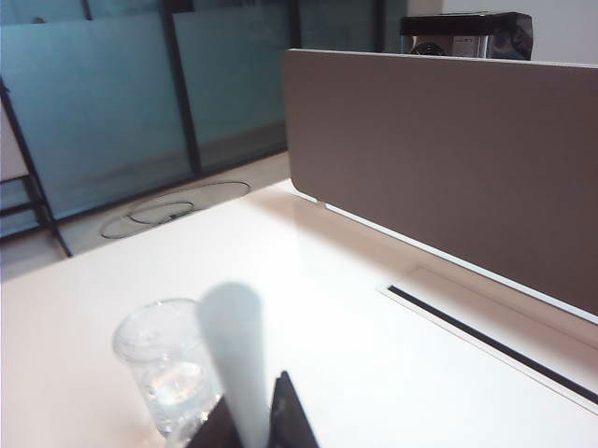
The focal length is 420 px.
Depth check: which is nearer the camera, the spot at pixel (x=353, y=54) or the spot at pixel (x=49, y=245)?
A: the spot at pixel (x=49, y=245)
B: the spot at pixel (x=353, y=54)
B
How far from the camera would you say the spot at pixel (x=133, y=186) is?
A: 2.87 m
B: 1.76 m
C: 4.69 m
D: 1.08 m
A
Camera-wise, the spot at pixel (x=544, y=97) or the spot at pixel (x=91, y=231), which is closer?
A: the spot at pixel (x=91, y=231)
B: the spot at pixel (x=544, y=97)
B
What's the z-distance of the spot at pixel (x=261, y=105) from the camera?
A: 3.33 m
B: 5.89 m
A
